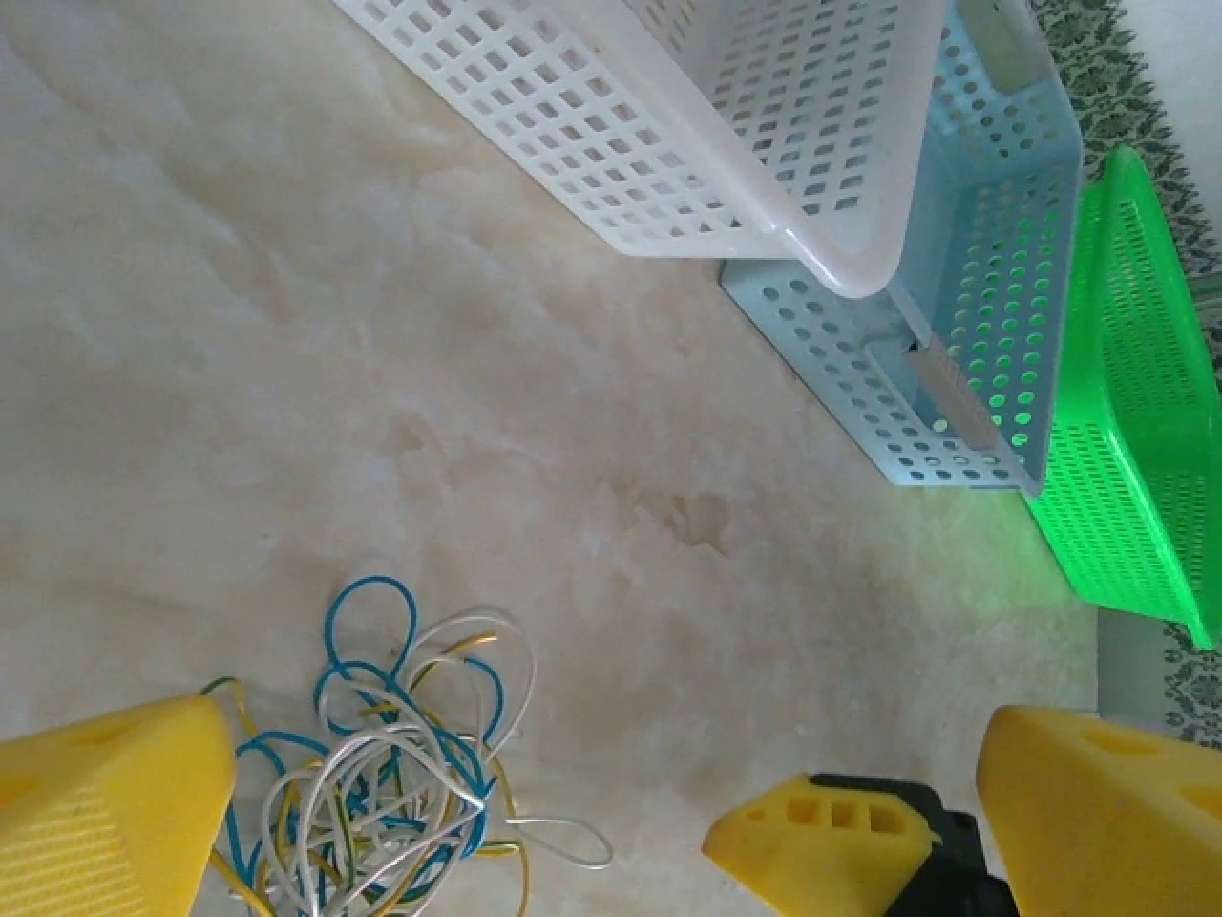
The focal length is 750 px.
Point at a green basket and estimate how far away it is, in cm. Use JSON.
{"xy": [1127, 511], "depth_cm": 51.9}
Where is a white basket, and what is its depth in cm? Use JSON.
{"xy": [701, 128], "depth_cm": 19.0}
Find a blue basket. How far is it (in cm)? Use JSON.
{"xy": [936, 367], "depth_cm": 32.8}
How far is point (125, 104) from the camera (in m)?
0.20
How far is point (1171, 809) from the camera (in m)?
0.07
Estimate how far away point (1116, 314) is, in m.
0.66
